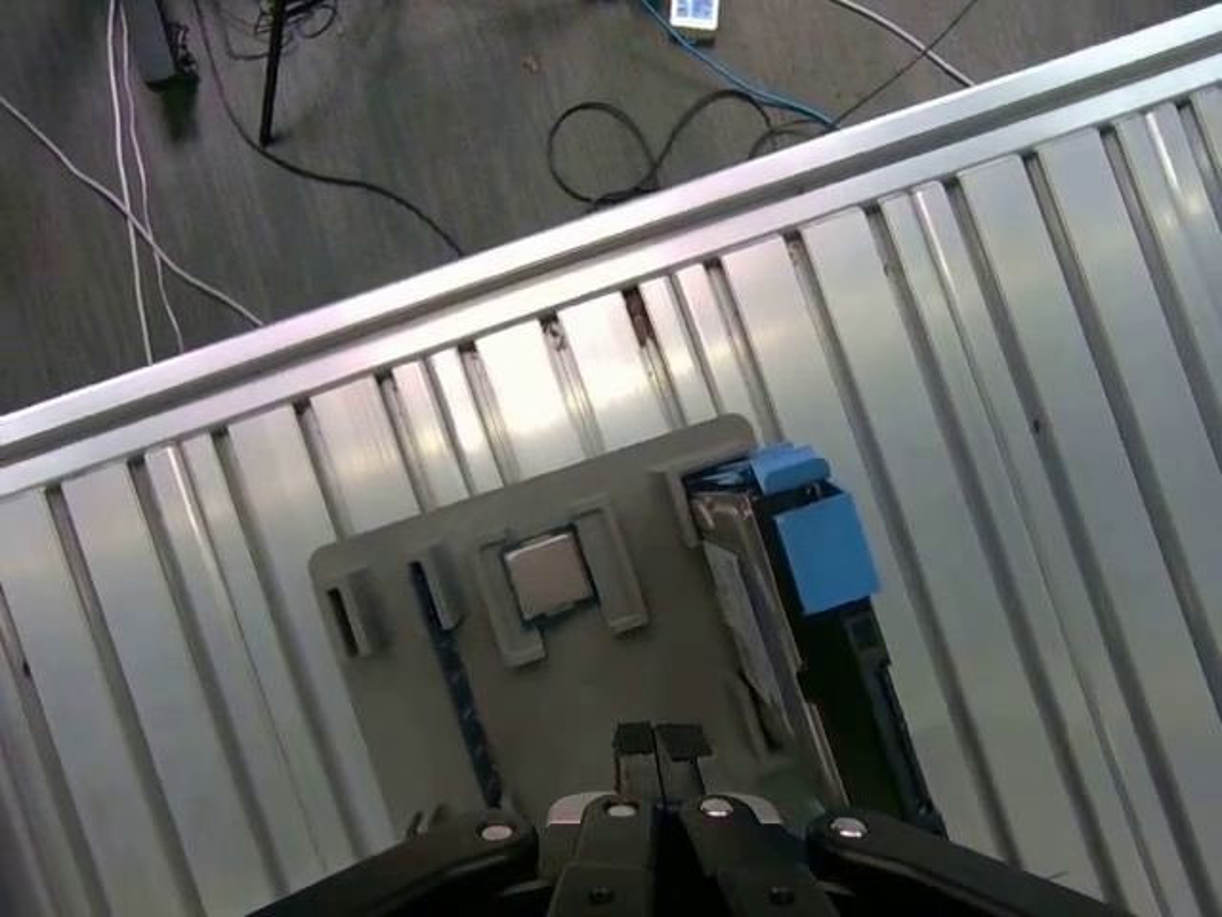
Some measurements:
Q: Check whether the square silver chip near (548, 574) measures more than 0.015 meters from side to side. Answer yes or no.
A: Yes.
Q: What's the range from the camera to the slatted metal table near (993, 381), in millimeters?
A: Around 353 millimeters.
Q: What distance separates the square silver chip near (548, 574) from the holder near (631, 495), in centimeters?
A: Around 5.0 centimeters.
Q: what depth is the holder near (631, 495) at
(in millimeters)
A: Around 337 millimeters.
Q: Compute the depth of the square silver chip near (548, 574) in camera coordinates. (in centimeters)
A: Around 32.8 centimeters.
